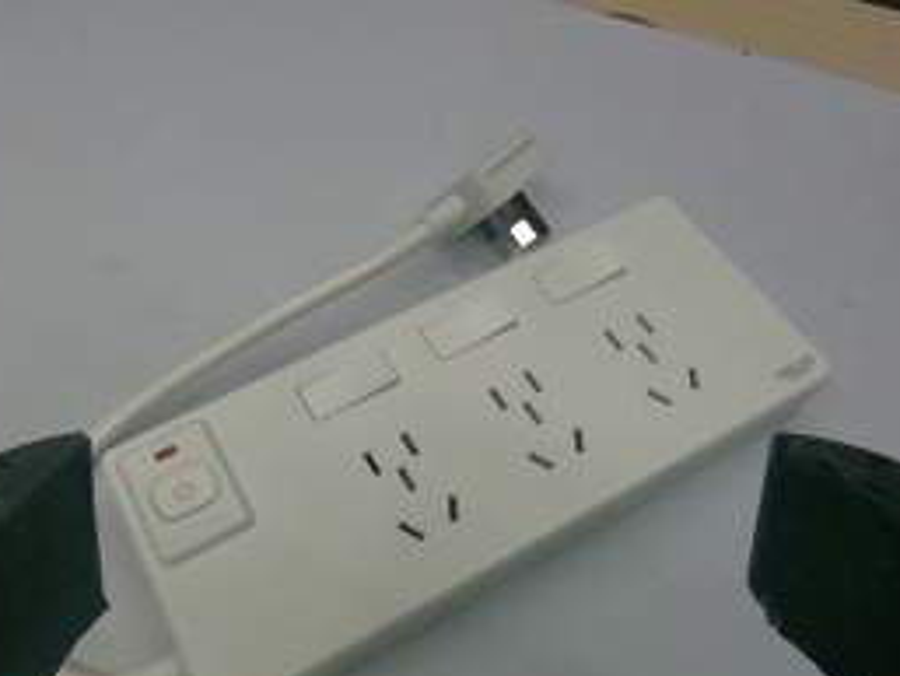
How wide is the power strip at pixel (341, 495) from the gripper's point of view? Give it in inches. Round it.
around 3 inches
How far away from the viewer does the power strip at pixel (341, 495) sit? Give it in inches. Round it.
around 9 inches
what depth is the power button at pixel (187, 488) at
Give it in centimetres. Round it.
around 22 centimetres
